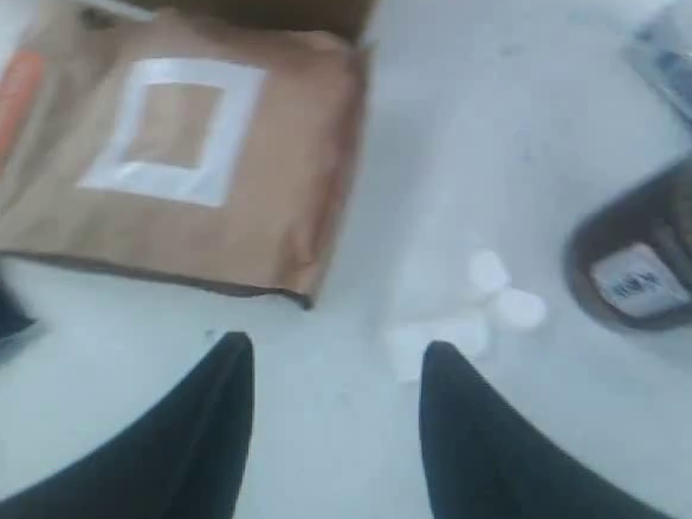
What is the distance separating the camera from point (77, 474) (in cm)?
6.9

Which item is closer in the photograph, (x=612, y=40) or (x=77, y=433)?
(x=77, y=433)

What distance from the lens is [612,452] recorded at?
29.1cm

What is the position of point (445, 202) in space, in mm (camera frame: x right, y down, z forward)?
(55, -31, 320)

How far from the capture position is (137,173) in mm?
255

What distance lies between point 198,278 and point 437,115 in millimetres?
170

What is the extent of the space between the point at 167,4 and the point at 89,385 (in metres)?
0.199

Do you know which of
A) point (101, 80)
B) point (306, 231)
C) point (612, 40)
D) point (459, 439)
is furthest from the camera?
point (612, 40)

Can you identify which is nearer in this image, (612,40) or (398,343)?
(398,343)

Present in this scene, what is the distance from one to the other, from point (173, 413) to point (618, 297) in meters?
0.242

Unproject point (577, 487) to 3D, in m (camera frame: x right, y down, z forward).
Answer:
(0.028, 0.027, 0.073)

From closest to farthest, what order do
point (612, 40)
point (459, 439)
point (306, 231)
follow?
point (459, 439), point (306, 231), point (612, 40)

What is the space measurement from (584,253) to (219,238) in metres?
0.177

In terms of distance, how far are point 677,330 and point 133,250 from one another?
27.5 cm

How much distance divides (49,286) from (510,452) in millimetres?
265

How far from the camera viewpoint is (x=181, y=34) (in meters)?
0.281

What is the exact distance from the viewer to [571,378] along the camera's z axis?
29.9cm

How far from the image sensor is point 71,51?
288 millimetres

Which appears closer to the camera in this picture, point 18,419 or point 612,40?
point 18,419

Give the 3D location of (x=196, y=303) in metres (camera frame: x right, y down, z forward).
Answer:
(-0.074, 0.022, 0.292)

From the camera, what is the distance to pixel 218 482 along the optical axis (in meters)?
0.091

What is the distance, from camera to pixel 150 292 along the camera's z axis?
291mm

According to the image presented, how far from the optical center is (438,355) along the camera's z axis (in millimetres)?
111
